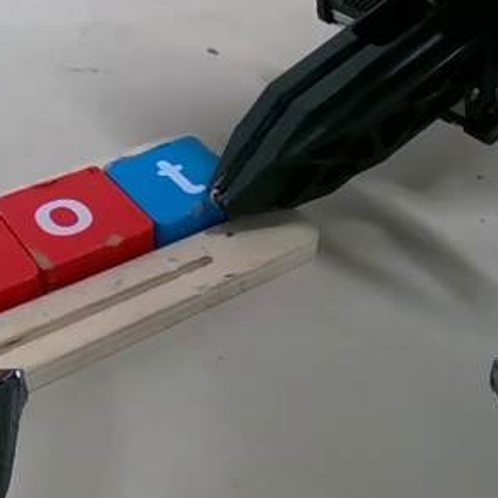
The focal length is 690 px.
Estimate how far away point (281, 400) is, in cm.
14.4
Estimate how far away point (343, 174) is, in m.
0.169
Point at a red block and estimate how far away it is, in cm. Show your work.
Location: (81, 228)
Edge pixels: (24, 245), (131, 202)
Size in the image = sqrt((131 - 24)^2 + (245 - 202)^2) = 115 px
True size: about 2.9 cm
Distance = focal length * true size / size in the image = 690 * 2.9 / 115 = 17.4 cm
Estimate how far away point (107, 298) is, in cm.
15.2
